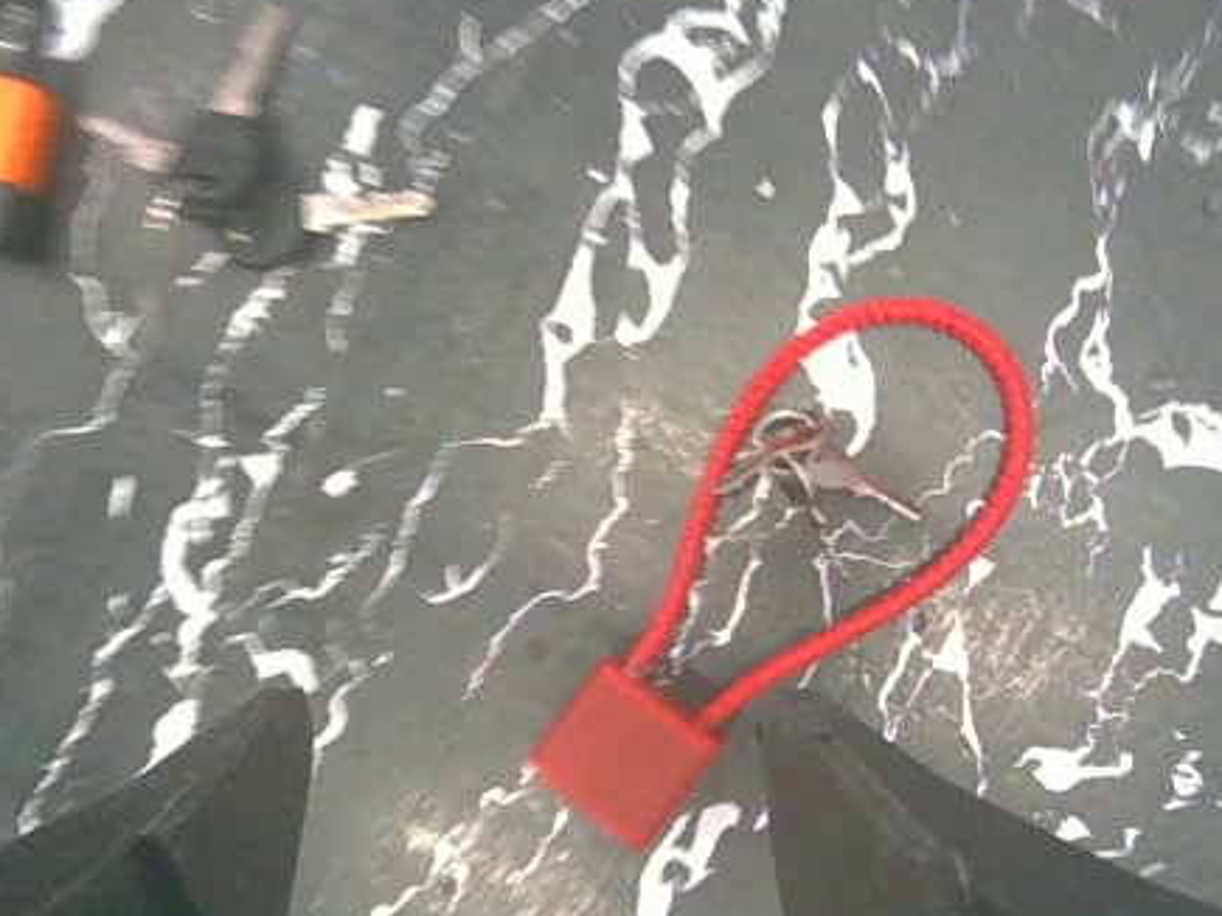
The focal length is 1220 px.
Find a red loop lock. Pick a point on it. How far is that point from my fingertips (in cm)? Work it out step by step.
Where the fingertips would meet: pixel (488, 699), depth: about 14.9 cm
Red loop lock: pixel (627, 746), depth: about 27.2 cm
Ahead = object depth - fingertip depth = 27.2 - 14.9 = 12.3 cm
Right of the fingertips: about 2.5 cm
Down from the fingertips: about 2.5 cm
Total distance = sqrt(ahead^2 + right^2 + down^2) = sqrt(12.3^2 + 2.5^2 + 2.5^2) = 12.8 cm
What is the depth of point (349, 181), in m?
0.298
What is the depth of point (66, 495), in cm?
31.6
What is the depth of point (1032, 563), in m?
0.271
